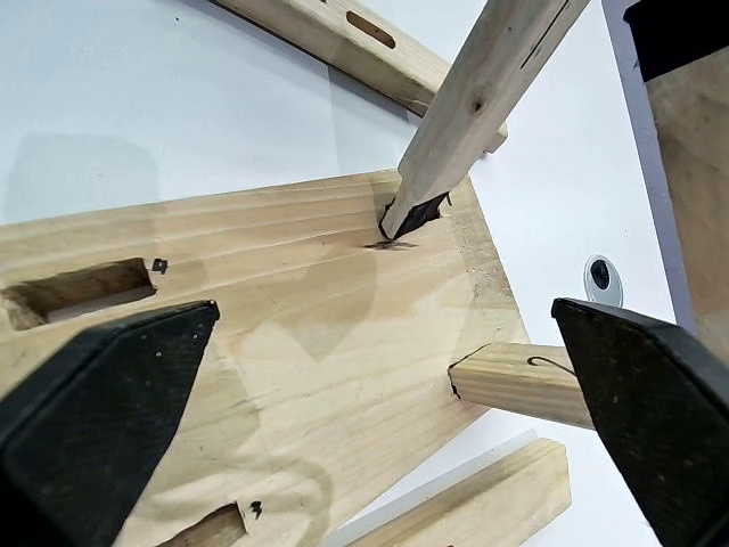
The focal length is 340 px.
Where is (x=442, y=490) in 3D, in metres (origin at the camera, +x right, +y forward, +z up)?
(0.036, 0.190, -0.109)

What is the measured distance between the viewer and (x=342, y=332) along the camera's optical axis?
0.498 feet

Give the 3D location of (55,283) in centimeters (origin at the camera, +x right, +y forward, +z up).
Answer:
(-10.5, 11.2, 0.2)

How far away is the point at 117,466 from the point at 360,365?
99mm

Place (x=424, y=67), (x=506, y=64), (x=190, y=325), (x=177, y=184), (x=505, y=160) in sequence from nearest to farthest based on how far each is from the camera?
(x=190, y=325) → (x=506, y=64) → (x=177, y=184) → (x=424, y=67) → (x=505, y=160)

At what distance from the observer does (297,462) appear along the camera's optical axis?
134mm

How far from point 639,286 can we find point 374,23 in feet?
1.115

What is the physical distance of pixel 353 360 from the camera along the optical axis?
15.3cm

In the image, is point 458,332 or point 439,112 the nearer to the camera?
point 439,112

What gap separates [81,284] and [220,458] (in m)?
0.077

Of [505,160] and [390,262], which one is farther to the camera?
[505,160]

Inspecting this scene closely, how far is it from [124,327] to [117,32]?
0.539ft

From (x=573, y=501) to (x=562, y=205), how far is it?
0.768 ft

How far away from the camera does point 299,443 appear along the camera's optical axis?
0.445 feet

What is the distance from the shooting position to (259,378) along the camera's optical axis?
132 mm

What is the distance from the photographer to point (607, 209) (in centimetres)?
34.6

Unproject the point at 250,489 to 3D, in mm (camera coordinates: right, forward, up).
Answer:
(-46, 124, -71)

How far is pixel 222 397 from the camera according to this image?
125 mm

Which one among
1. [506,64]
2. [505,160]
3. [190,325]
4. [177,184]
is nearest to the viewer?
[190,325]

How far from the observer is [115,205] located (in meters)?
0.141

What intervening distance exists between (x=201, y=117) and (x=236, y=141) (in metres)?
0.018

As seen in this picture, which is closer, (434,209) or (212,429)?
(212,429)

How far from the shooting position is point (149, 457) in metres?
0.071
